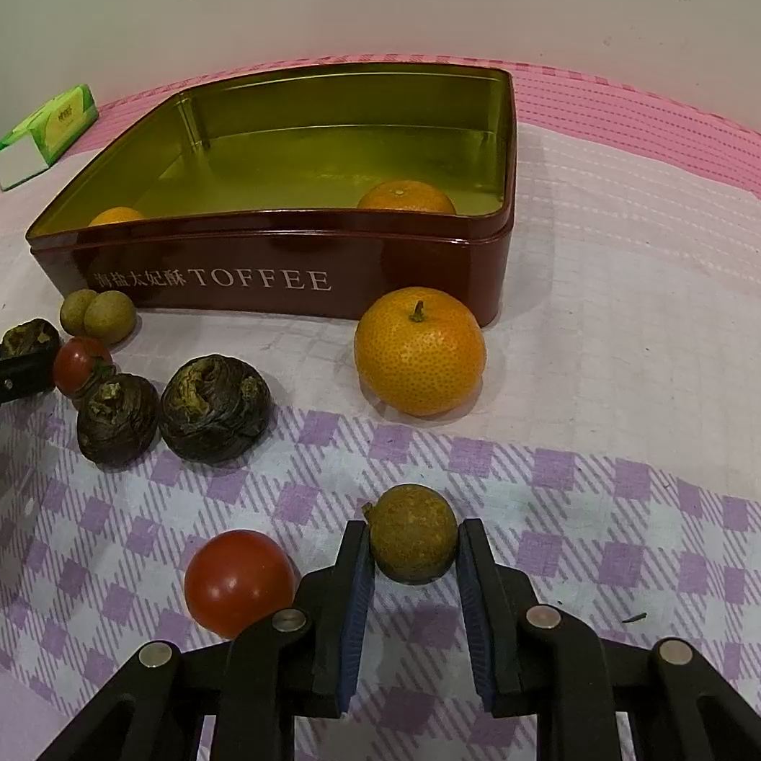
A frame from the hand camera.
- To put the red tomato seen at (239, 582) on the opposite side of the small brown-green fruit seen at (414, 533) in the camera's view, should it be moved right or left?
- right
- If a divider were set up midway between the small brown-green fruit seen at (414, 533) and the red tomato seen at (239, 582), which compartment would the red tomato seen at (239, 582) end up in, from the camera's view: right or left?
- left
